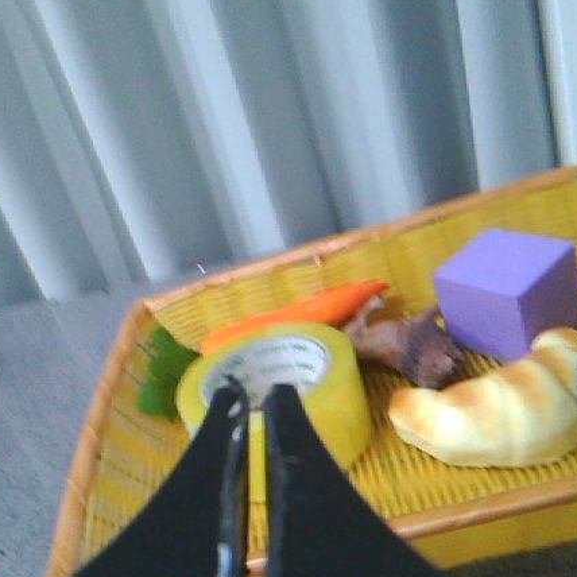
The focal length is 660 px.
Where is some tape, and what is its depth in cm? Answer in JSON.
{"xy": [308, 355], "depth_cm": 42.1}
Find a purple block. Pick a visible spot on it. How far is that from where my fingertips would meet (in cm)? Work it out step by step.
Where the fingertips would meet: pixel (249, 431), depth ≈ 11.7 cm
Purple block: pixel (507, 287), depth ≈ 38.3 cm
Forward = object depth - fingertip depth = 38.3 - 11.7 = 26.6 cm
Right of the fingertips ≈ 15.1 cm
Down from the fingertips ≈ -1.2 cm
Straight-line distance = sqrt(forward^2 + right^2 + down^2) = sqrt(26.6^2 + 15.1^2 + (-1.2)^2) = 30.6 cm
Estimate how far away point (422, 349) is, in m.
0.408
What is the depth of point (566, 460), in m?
0.332
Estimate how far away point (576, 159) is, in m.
0.638
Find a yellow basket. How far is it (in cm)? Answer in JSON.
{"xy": [460, 515], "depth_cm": 24.6}
